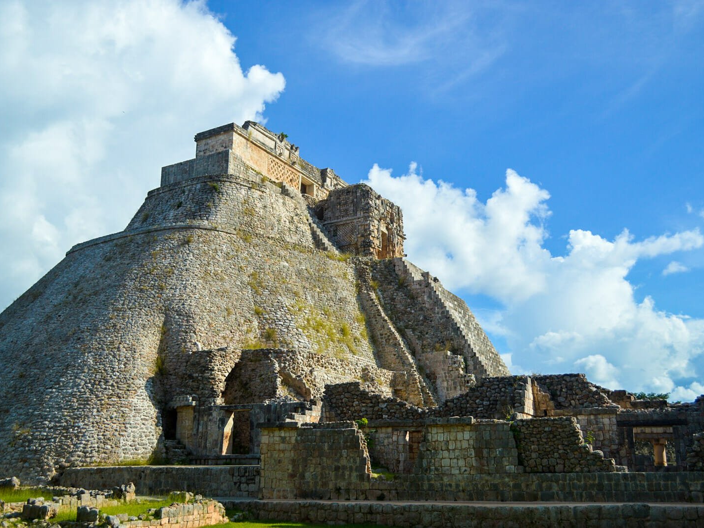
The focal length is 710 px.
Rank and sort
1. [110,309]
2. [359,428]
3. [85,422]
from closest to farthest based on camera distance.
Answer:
1. [359,428]
2. [85,422]
3. [110,309]

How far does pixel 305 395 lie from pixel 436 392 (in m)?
6.46

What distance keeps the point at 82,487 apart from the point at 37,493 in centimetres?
176

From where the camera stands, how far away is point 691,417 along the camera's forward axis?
633 inches

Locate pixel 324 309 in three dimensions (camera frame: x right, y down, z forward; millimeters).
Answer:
(-1095, 1776, 27993)

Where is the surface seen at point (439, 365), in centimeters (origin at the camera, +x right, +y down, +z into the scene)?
(335, 392, 2731)

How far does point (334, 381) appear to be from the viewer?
23887mm

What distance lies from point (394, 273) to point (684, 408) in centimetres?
1665

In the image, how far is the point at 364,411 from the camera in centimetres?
1897

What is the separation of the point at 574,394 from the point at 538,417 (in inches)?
192

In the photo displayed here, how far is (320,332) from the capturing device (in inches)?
1040

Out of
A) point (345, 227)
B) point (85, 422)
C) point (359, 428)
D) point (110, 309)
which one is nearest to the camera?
point (359, 428)

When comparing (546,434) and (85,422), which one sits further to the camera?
(85,422)

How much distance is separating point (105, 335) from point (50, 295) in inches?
223

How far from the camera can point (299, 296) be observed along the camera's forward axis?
27814 millimetres

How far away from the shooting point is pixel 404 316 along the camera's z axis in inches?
1187

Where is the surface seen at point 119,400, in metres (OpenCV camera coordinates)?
(-6.74, 3.95, 20.50)

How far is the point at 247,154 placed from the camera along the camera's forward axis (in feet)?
117

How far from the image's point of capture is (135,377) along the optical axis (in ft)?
70.0

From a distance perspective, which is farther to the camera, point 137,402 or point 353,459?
point 137,402

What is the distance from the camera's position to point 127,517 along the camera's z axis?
12214mm

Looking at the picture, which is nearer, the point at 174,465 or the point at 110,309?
the point at 174,465

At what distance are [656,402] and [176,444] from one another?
13348 mm
